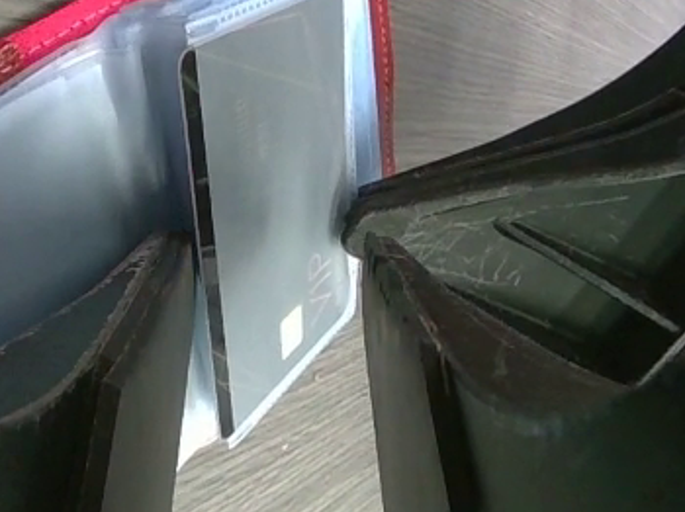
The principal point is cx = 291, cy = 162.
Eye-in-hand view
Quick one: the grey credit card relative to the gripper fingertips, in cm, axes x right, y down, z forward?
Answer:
(-0.2, -3.3, -0.2)
